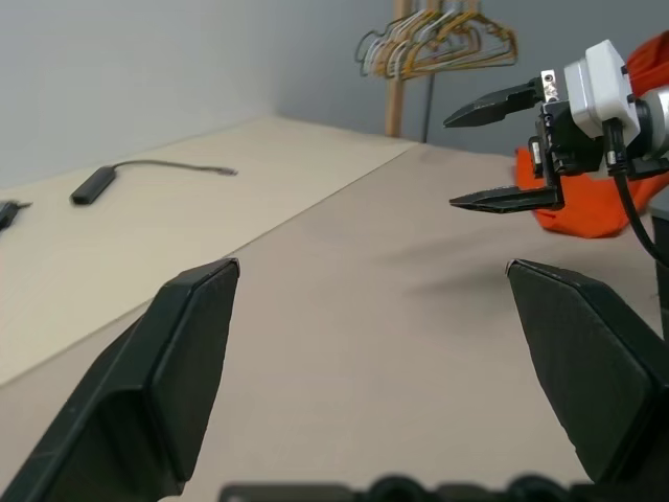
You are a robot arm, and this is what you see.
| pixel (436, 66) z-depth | 27.4 inches |
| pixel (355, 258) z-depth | 16.3 inches |
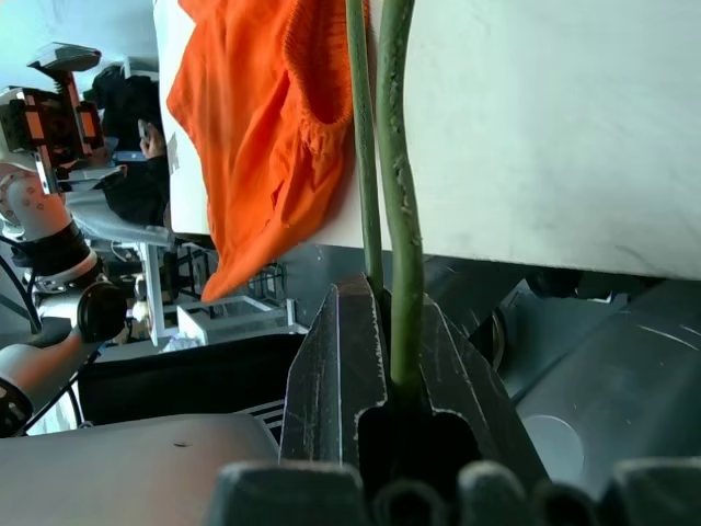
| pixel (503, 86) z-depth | 6.0 inches |
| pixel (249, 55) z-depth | 12.1 inches |
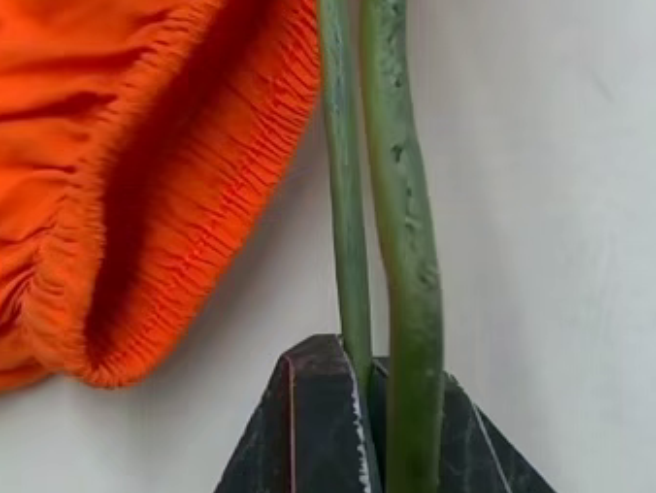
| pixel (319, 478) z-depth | 2.5 inches |
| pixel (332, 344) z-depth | 3.3 inches |
